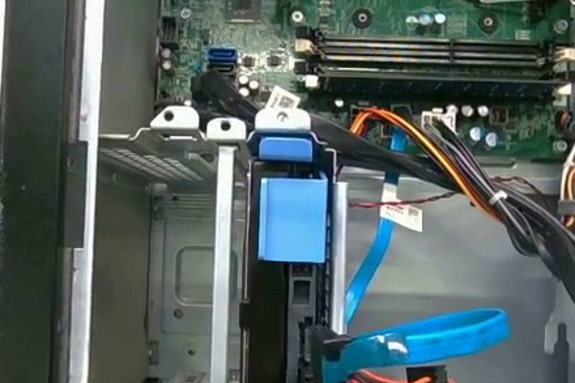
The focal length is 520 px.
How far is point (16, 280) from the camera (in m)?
0.15
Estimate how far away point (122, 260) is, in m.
0.26
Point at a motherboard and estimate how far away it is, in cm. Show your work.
Position in the image: (336, 0)
Endpoints: (161, 28), (570, 28)
Apparent size = 570 - 161 = 409 px
Physical size ≈ 24.1 cm
Depth = focal length · physical size / apparent size = 520 · 24.1 / 409 = 30.6 cm
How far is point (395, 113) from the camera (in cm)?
28.1
